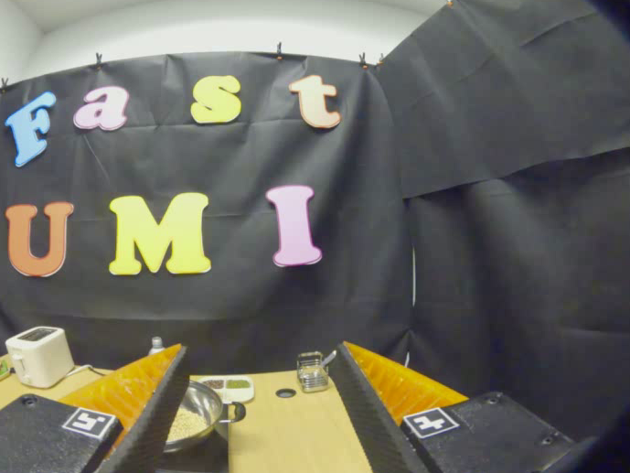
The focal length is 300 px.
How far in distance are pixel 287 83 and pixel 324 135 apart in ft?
1.08

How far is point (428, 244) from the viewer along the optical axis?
3.283 feet

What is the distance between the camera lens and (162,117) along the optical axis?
3.126ft

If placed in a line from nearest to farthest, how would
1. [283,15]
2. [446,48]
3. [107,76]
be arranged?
1. [446,48]
2. [107,76]
3. [283,15]

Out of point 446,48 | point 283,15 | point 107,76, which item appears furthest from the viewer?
point 283,15

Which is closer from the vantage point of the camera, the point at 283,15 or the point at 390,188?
the point at 390,188

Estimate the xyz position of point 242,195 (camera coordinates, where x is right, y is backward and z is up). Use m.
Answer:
(-0.253, -1.016, 0.166)

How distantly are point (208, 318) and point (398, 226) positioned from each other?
78.3 cm

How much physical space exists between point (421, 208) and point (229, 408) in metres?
0.94

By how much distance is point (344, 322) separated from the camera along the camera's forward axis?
1031 mm

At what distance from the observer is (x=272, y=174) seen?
1050 mm

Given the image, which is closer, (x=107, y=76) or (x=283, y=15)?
(x=107, y=76)

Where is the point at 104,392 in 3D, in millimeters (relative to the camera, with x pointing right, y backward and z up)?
(-78, -78, -72)

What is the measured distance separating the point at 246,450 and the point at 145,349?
2.098 ft

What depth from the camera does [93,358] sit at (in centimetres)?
77.7

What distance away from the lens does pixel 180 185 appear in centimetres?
95.7

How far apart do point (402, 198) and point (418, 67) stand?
0.59 meters

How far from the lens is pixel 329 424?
0.54 meters

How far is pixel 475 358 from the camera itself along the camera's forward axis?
72.8 cm

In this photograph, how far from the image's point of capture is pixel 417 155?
1014 millimetres

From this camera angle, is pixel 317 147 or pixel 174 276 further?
pixel 317 147

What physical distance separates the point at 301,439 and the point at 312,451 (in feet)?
0.17

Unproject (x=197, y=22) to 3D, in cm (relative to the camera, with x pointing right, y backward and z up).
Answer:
(-56.0, -111.4, 135.1)
